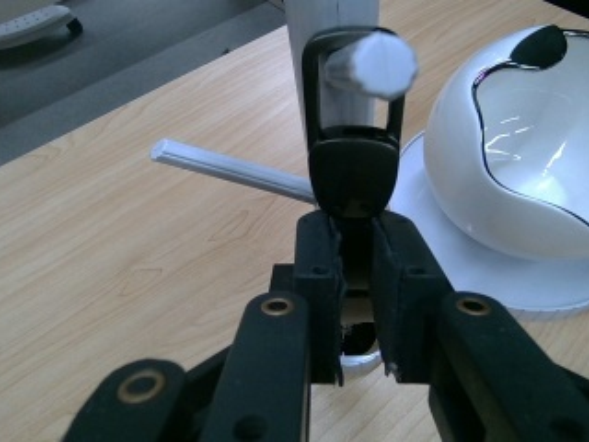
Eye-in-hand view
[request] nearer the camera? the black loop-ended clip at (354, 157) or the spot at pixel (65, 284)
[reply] The closer one is the black loop-ended clip at (354, 157).
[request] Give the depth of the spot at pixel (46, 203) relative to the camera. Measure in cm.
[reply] Somewhere near 32.7 cm.
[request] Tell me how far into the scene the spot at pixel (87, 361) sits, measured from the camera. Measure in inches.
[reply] Around 9.9 in.
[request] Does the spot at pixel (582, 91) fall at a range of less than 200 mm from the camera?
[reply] Nope
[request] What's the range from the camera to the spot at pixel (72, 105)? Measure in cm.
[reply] Estimated at 138.4 cm.
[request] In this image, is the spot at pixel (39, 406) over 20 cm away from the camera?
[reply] Yep
